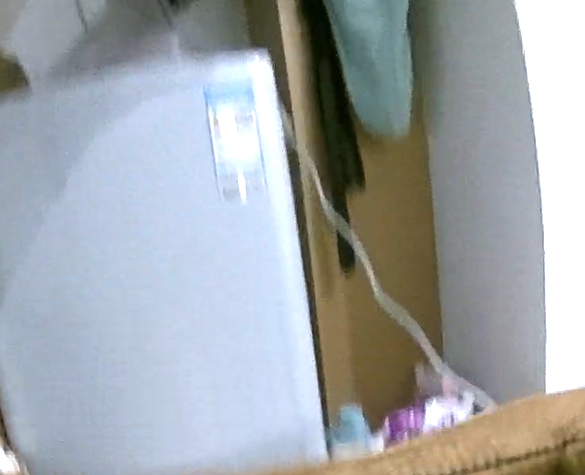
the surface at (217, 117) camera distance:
0.750 metres.
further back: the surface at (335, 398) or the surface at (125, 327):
The surface at (335, 398).
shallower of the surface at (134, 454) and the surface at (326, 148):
The surface at (134, 454).
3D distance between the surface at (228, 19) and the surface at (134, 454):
0.885 metres.
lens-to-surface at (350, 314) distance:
1.061 metres.
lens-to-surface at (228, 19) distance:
1.189 metres.
